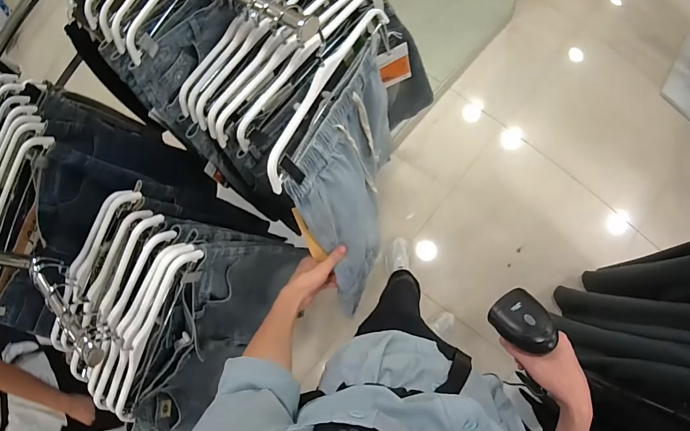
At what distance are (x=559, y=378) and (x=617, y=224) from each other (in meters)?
1.31

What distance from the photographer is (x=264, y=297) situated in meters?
0.92

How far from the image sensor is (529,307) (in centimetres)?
44.2

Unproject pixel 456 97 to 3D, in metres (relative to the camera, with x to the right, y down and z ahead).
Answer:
(0.486, -0.531, 1.682)

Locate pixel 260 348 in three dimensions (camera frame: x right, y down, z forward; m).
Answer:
(-0.118, 0.176, 0.510)

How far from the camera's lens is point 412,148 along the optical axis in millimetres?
1682

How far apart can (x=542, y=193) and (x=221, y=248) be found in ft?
4.44

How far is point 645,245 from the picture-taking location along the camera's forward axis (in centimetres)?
130.6

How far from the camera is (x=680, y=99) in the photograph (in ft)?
4.74

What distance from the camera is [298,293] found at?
661 mm

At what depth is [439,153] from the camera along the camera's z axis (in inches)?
65.31

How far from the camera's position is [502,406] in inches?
19.11

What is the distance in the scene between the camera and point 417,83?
94.4 centimetres

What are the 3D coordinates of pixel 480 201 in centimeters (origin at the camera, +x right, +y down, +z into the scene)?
(58.1, -6.1, 165.4)
